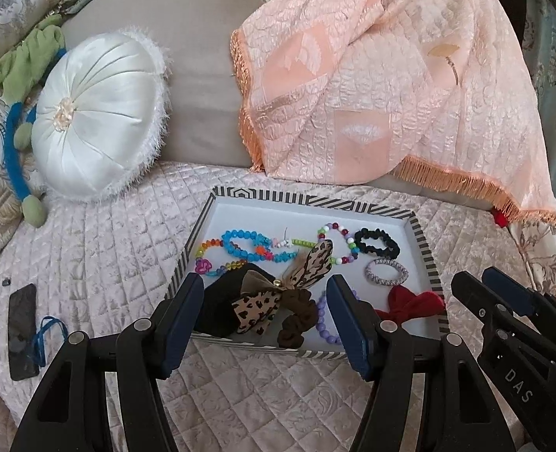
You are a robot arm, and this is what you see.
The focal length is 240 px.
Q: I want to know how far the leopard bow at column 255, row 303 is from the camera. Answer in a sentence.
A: The leopard bow at column 255, row 303 has a depth from the camera of 22.7 centimeters.
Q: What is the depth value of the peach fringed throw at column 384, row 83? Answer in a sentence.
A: The distance from the camera to the peach fringed throw at column 384, row 83 comes out to 34.0 centimeters.
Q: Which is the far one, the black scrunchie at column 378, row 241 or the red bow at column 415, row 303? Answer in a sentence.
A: Looking at the black scrunchie at column 378, row 241 and the red bow at column 415, row 303, the one further back is the black scrunchie.
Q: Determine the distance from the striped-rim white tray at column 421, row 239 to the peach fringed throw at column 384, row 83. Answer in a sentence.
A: The straight-line distance between the striped-rim white tray at column 421, row 239 and the peach fringed throw at column 384, row 83 is 27.1 centimeters.
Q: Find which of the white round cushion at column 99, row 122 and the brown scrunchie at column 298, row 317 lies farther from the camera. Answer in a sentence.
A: Between the white round cushion at column 99, row 122 and the brown scrunchie at column 298, row 317, the one lying at greater depth is the white round cushion.
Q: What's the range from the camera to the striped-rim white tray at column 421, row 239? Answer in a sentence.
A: The distance from the camera to the striped-rim white tray at column 421, row 239 comes out to 32.1 centimeters.
